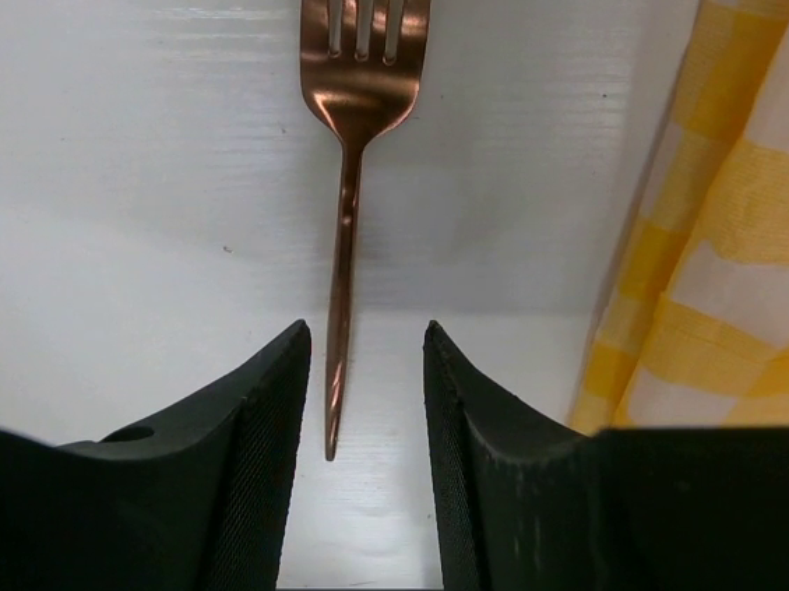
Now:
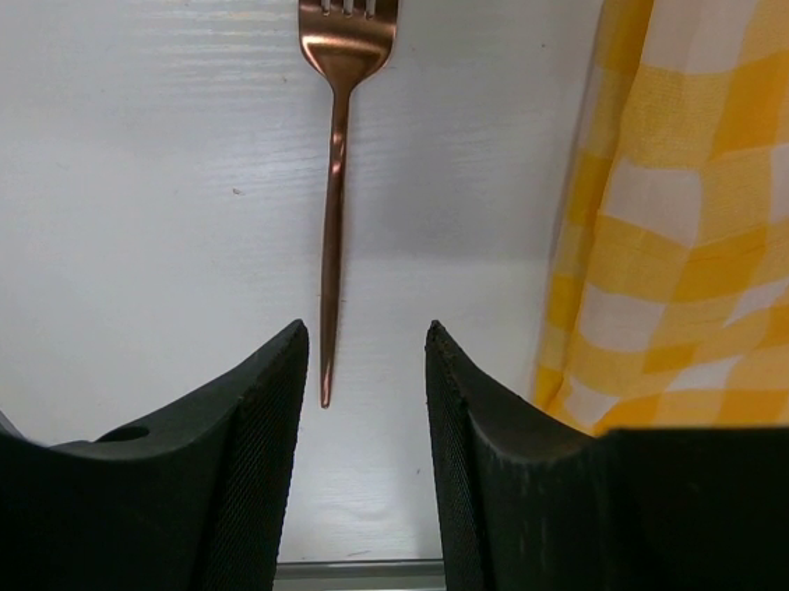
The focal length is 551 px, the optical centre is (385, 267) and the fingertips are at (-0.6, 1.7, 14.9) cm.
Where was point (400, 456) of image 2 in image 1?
[407, 501]
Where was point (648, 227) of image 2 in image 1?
[728, 321]
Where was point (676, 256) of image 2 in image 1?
[759, 354]
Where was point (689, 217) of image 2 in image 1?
[783, 315]
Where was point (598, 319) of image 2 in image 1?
[652, 404]
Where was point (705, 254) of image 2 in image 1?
out of view
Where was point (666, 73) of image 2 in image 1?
[783, 157]
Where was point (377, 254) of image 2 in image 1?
[390, 312]
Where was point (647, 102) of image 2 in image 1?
[749, 188]
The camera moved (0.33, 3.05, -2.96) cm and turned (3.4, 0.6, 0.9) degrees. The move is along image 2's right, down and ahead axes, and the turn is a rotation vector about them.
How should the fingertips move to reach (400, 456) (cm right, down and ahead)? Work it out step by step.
Match in image 1: (407, 501)
Lens distortion: small
With the camera's turn undone = (407, 501) rotated by (-3.4, -0.6, -0.9) degrees = (406, 540)
Disparity in y = 540 − 456 = 84 px
Pixels from centre = 540 − 267 = 273 px
Depth = (focal length × move down − pixels from centre × move ahead) / disparity = (551 × 3.05 − 273 × (-2.96)) / 84 = (1680.55 − (-808.08)) / 84 = 2488.63 / 84 = 29.6 cm
Right of the camera = (x − centre x) × depth / focal length = (400 − 385) × 29.6 / 551 = 0.8 cm
Down from the camera = (y − centre y) × depth / focal length = (456 − 267) × 29.6 / 551 = 10.2 cm
From the fingertips = (right, down, depth) − fingertips = (0.8, 10.2, 29.6) − (-0.6, 1.7, 14.9) = (1.4, 8.5, 14.7) cm
Would closing now pinch that exact spot? no
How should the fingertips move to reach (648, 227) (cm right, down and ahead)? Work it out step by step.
Match in image 1: (728, 321)
Lens distortion: small
With the camera's turn undone = (728, 321) rotated by (-3.4, -0.6, -0.9) degrees = (724, 348)
Disparity in y = 348 − 227 = 121 px
Pixels from centre = 348 − 267 = 81 px
Depth = (focal length × move down − pixels from centre × move ahead) / disparity = (551 × 3.05 − 81 × (-2.96)) / 121 = (1680.55 − (-239.76)) / 121 = 1920.31 / 121 = 15.9 cm
Right of the camera = (x − centre x) × depth / focal length = (648 − 385) × 15.9 / 551 = 7.6 cm
Down from the camera = (y − centre y) × depth / focal length = (227 − 267) × 15.9 / 551 = -1.2 cm
From the fingertips = (right, down, depth) − fingertips = (7.6, -1.2, 15.9) − (-0.6, 1.7, 14.9) = (8.2, -2.9, 1.0) cm
Would closing now pinch that exact spot? no
